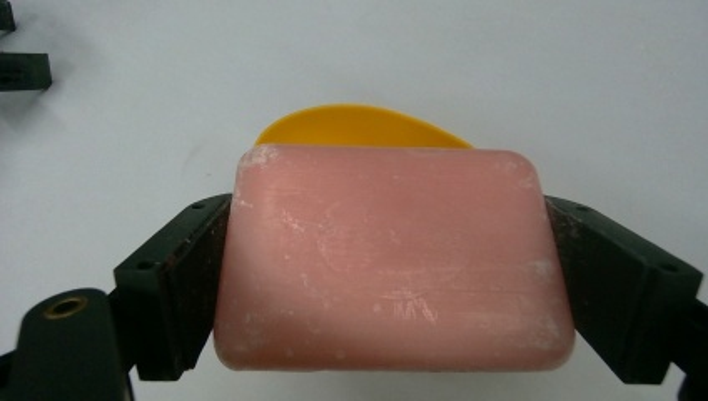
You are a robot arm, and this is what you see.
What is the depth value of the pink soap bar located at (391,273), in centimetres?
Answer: About 7.6 centimetres.
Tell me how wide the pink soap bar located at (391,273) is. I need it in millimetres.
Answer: Probably around 49 millimetres.
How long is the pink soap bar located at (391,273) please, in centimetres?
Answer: It's 7.3 centimetres long.
